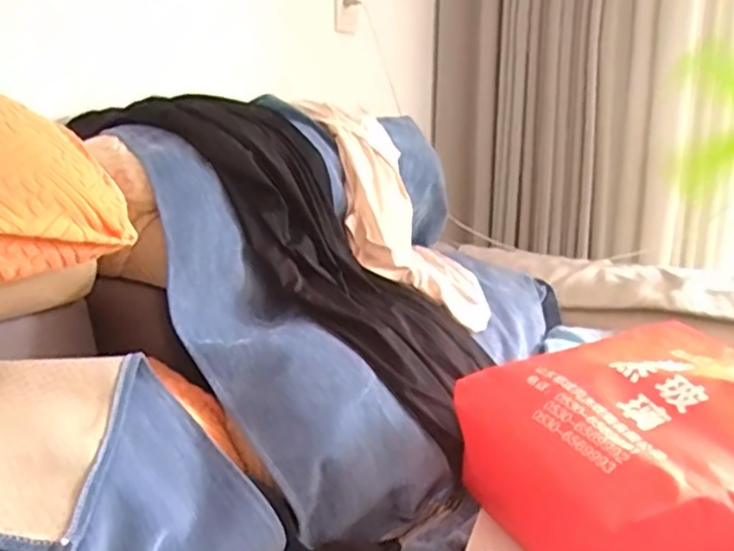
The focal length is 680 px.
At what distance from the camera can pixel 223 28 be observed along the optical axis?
1.386m

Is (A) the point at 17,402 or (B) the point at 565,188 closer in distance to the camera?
(A) the point at 17,402

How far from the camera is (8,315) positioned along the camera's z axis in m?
0.753

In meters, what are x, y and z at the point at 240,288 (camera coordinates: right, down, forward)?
(-0.170, 0.018, 0.918)

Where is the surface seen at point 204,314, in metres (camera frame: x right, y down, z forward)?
(-0.206, 0.050, 0.866)

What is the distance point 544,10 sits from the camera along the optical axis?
196.0 centimetres

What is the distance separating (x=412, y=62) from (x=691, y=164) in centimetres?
80.3

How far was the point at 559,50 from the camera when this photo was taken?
1.954 m

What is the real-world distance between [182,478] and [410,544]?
0.868ft

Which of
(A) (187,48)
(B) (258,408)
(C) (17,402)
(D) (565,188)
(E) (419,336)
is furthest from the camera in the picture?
(D) (565,188)

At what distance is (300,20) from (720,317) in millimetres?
1089

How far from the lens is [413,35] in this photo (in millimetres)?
1965

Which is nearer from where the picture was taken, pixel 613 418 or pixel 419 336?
pixel 613 418

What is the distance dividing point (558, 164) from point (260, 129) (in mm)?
1182

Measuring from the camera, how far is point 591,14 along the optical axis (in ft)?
6.260

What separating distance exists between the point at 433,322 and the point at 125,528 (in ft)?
1.834

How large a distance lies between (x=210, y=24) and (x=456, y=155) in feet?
3.307

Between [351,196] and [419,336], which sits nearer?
[419,336]

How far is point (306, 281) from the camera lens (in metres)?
0.961

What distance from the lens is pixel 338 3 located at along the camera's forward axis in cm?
164.8

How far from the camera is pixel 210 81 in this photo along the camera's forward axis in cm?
142.2

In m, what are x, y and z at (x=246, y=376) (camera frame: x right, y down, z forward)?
(-0.143, 0.119, 0.811)

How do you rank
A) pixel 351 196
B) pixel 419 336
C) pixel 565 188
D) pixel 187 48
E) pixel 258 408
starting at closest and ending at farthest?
pixel 258 408
pixel 419 336
pixel 351 196
pixel 187 48
pixel 565 188
